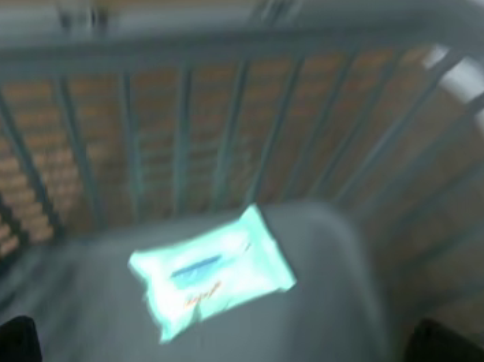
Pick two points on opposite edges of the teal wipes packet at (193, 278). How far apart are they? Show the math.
Real size ≈ 13.2 cm
Edges: (145, 299), (276, 245)
Size in the image = sqrt((276 - 145)^2 + (299 - 245)^2) = 142 px
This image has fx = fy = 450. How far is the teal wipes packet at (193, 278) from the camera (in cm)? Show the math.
Distance from the camera = focal length * real size / size in the image = 450 * 13.2 / 142 = 41.8 cm
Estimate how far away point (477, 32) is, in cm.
25.8
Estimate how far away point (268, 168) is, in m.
0.383
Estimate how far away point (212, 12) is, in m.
0.232
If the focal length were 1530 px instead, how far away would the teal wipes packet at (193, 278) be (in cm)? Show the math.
Distance from the camera = focal length * real size / size in the image = 1530 * 13.2 / 142 = 142.2 cm
